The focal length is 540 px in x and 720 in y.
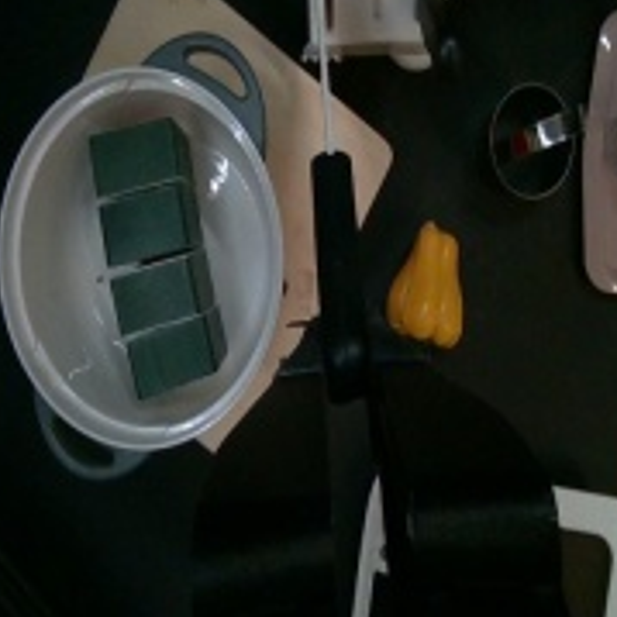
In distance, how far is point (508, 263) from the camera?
37.4cm

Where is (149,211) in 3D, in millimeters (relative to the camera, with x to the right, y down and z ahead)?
(-68, -31, 234)

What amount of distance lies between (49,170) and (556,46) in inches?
12.78

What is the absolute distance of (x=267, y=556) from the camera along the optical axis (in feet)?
0.239

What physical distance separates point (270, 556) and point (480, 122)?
0.343m

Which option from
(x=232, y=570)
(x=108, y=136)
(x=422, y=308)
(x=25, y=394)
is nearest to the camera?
(x=232, y=570)

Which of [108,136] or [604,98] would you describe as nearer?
[108,136]

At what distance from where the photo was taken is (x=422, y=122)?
0.369 metres

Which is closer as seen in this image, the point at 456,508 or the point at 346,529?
the point at 456,508

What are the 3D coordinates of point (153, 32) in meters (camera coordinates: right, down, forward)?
(-0.077, -0.103, 0.268)

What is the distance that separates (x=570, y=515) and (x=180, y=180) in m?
0.294

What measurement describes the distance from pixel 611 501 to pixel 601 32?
0.237 metres

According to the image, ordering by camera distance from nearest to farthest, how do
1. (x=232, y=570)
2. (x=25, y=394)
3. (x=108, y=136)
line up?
(x=232, y=570) → (x=108, y=136) → (x=25, y=394)

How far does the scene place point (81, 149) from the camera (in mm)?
238

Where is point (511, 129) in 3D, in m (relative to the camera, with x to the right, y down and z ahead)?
(0.140, -0.093, 0.361)

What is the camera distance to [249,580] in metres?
0.073

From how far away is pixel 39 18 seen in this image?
377 mm

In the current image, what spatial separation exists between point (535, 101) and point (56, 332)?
30.2cm

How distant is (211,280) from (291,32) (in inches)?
6.73

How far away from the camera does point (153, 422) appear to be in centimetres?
23.7

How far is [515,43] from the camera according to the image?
14.26 inches

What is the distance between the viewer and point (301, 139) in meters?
0.268
